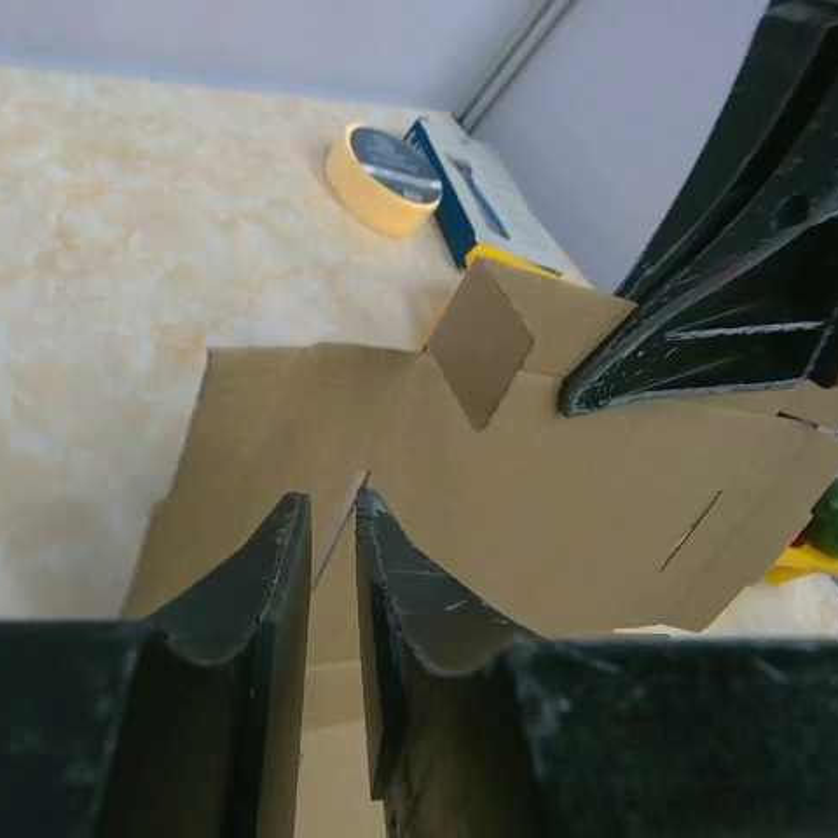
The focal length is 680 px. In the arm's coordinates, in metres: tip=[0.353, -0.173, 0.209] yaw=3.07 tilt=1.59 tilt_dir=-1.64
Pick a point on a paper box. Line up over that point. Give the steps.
Paper box: pixel (625, 515)
Spot straight below the gripper: (114, 738)
Gap right in the image: about 0.155 m
Gap up in the image: about 0.068 m
Image right, in the arm's axes = (cos(yaw), sin(yaw)) = (cos(3.07), sin(3.07)) = (-0.997, 0.072)
Image up, in the arm's axes = (-sin(yaw), cos(yaw)) = (-0.072, -0.997)
Move = gap right * image right + gap up * image up = 0.155 * (-0.997, 0.072) + 0.068 * (-0.072, -0.997) = (-0.159, -0.057) m
Target = tip + move = (0.353, -0.173) + (-0.159, -0.057) = (0.194, -0.230) m
Distance to move = sqrt((-0.159)^2 + (-0.057)^2) = 0.169 m
Lined up to begin with (within 0.02 m)? 0.169 >= 0.02, so no
